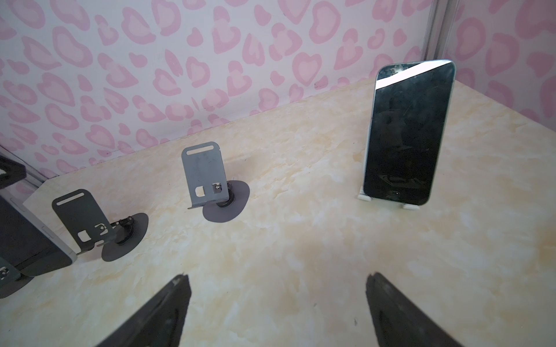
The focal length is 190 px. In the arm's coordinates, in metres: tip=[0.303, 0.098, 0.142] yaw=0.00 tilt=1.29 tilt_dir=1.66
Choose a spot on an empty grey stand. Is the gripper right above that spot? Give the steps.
Empty grey stand: at (207, 177)
Where the gripper would land: (315, 336)
Error right in the image ≈ -0.120 m
Error up in the image ≈ 0.167 m
Image right, in the arm's axes = (cos(yaw), sin(yaw)) = (cos(0.00), sin(0.00)) = (1.000, 0.000)
Image up, in the arm's axes = (-sin(yaw), cos(yaw)) = (0.000, 1.000)
Move = error right · image right + error up · image up = -0.120 · (1.000, 0.000) + 0.167 · (0.000, 1.000) = (-0.120, 0.167) m
Target = tip + move = (0.303, 0.098) + (-0.120, 0.167) = (0.183, 0.265) m
Length of the move = √((-0.120)² + 0.167²) = 0.206 m
Lined up (within 0.02 m)? 0.206 ≥ 0.02, so no
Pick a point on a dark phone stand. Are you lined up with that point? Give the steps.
Dark phone stand: at (81, 216)
Where the gripper would land: (315, 336)
Error right in the image ≈ -0.303 m
Error up in the image ≈ 0.131 m
Image right, in the arm's axes = (cos(yaw), sin(yaw)) = (cos(0.00), sin(0.00)) = (1.000, 0.000)
Image up, in the arm's axes = (-sin(yaw), cos(yaw)) = (0.000, 1.000)
Move = error right · image right + error up · image up = -0.303 · (1.000, 0.000) + 0.131 · (0.000, 1.000) = (-0.303, 0.131) m
Target = tip + move = (0.303, 0.098) + (-0.303, 0.131) = (0.000, 0.229) m
Length of the move = √((-0.303)² + 0.131²) = 0.330 m
Lined up (within 0.02 m)? 0.330 ≥ 0.02, so no
